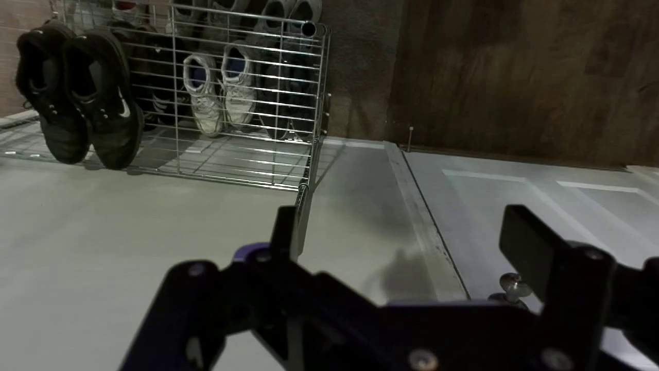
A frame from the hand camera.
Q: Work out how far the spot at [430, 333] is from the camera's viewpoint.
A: approximately 82 millimetres
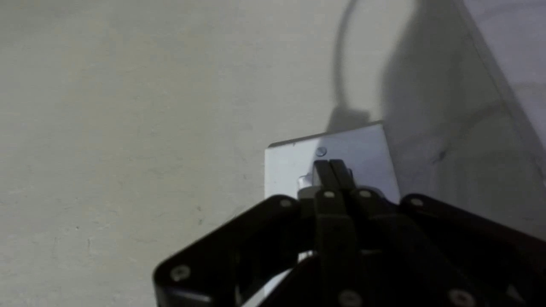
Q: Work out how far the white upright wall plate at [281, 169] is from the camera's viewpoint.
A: approximately 206 millimetres
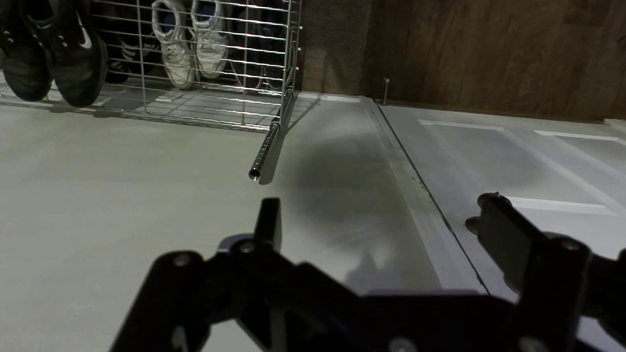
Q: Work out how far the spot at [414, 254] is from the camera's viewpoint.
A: approximately 526 millimetres
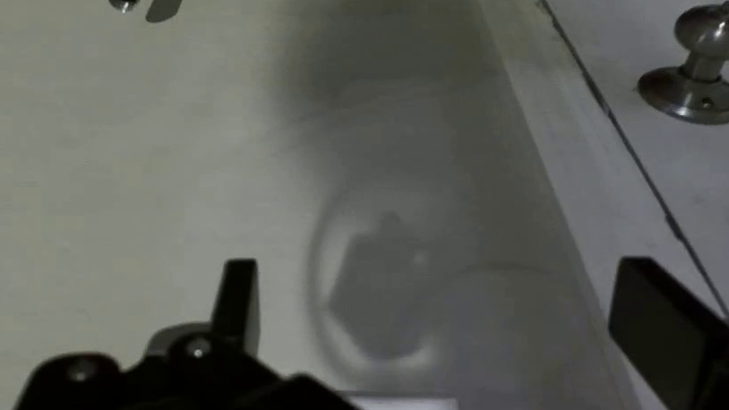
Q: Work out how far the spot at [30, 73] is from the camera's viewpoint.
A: approximately 445 millimetres
